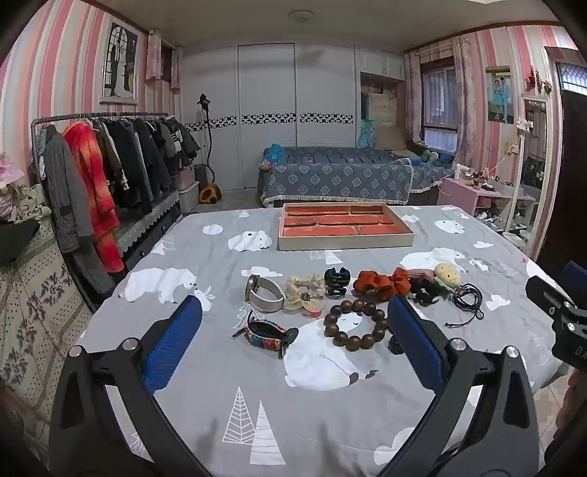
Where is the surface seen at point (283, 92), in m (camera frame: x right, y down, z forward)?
(-0.151, -2.288, 3.172)

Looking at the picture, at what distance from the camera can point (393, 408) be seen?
0.599 feet

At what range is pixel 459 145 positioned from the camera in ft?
6.864

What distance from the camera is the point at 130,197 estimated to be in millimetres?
1474

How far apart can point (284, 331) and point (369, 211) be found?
21.70 inches

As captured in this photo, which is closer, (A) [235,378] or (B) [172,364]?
(B) [172,364]

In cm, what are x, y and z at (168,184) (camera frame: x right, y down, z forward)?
(-110.2, -43.8, 176.3)

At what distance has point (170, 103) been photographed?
278.4 centimetres

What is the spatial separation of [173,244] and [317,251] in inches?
14.66

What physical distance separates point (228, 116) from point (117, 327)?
146.21 inches

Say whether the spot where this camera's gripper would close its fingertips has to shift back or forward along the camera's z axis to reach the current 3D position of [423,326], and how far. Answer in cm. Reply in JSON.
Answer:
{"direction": "back", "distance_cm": 5.5}

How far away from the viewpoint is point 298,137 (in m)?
3.533

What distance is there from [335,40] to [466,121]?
8.222 ft

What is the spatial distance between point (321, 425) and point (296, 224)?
1.754 ft

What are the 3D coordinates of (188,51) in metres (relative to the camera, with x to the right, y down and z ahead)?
(-1.771, -3.076, 2.593)

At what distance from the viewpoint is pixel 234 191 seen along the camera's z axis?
12.296ft

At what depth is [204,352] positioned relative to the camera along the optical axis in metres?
0.268

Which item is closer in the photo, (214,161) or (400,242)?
(400,242)

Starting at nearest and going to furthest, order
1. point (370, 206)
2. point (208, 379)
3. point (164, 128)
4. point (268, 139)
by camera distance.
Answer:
point (208, 379) → point (370, 206) → point (164, 128) → point (268, 139)

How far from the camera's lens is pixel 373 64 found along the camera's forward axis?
9.742ft

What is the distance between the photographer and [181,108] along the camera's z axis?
307.1 centimetres

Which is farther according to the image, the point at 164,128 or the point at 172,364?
the point at 164,128

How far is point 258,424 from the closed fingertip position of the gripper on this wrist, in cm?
18.4

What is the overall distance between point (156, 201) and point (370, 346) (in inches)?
95.40

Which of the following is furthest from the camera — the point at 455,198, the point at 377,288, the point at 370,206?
the point at 455,198

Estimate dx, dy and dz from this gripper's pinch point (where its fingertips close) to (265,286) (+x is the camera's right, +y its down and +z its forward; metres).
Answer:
(-0.051, 0.061, 0.273)

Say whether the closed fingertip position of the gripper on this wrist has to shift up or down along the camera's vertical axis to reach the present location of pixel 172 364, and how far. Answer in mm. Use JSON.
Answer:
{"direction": "down", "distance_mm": 17}
